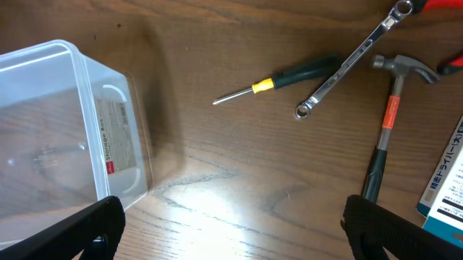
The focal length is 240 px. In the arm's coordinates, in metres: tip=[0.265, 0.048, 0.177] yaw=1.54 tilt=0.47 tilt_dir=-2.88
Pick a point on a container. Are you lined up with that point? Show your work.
Container: pixel (71, 159)
Going straight down, the gripper lands at: (253, 161)
Gap right in the image ≈ -0.251 m
Gap up in the image ≈ -0.002 m
Image right, in the arm's axes = (cos(yaw), sin(yaw)) = (cos(1.54), sin(1.54)) = (0.031, 1.000)
Image up, in the arm's axes = (-sin(yaw), cos(yaw)) = (-1.000, 0.031)
Move = gap right · image right + gap up · image up = -0.251 · (0.031, 1.000) + (-0.002) · (-1.000, 0.031) = (-0.006, -0.251) m
New position = tip + move = (0.265, 0.048) + (-0.006, -0.251) = (0.259, -0.203) m
Distance to move = √((-0.006)² + (-0.251)²) = 0.251 m
Lined up (within 0.02 m)? 0.251 ≥ 0.02, so no
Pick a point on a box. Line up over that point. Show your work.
Box: pixel (453, 146)
Going straight down, the gripper lands at: (253, 161)
Gap right in the image ≈ 0.205 m
Gap up in the image ≈ 0.020 m
Image right, in the arm's axes = (cos(yaw), sin(yaw)) = (cos(1.54), sin(1.54)) = (0.031, 1.000)
Image up, in the arm's axes = (-sin(yaw), cos(yaw)) = (-1.000, 0.031)
Move = gap right · image right + gap up · image up = 0.205 · (0.031, 1.000) + 0.020 · (-1.000, 0.031) = (-0.014, 0.206) m
New position = tip + move = (0.265, 0.048) + (-0.014, 0.206) = (0.251, 0.254) m
Distance to move = √((-0.014)² + 0.206²) = 0.206 m
Lined up before the move (within 0.02 m)? 0.206 ≥ 0.02, so no
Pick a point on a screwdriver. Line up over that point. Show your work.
Screwdriver: pixel (320, 67)
Going straight down, the gripper lands at: (253, 161)
Gap right in the image ≈ 0.074 m
Gap up in the image ≈ 0.106 m
Image right, in the arm's axes = (cos(yaw), sin(yaw)) = (cos(1.54), sin(1.54)) = (0.031, 1.000)
Image up, in the arm's axes = (-sin(yaw), cos(yaw)) = (-1.000, 0.031)
Move = gap right · image right + gap up · image up = 0.074 · (0.031, 1.000) + 0.106 · (-1.000, 0.031) = (-0.104, 0.077) m
New position = tip + move = (0.265, 0.048) + (-0.104, 0.077) = (0.161, 0.125) m
Distance to move = √((-0.104)² + 0.077²) = 0.129 m
Lined up before the move (within 0.02 m)? 0.129 ≥ 0.02, so no
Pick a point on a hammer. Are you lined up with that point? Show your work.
Hammer: pixel (401, 65)
Going straight down, the gripper lands at: (253, 161)
Gap right in the image ≈ 0.156 m
Gap up in the image ≈ 0.107 m
Image right, in the arm's axes = (cos(yaw), sin(yaw)) = (cos(1.54), sin(1.54)) = (0.031, 1.000)
Image up, in the arm's axes = (-sin(yaw), cos(yaw)) = (-1.000, 0.031)
Move = gap right · image right + gap up · image up = 0.156 · (0.031, 1.000) + 0.107 · (-1.000, 0.031) = (-0.102, 0.159) m
New position = tip + move = (0.265, 0.048) + (-0.102, 0.159) = (0.163, 0.207) m
Distance to move = √((-0.102)² + 0.159²) = 0.189 m
Lined up (within 0.02 m)? 0.189 ≥ 0.02, so no
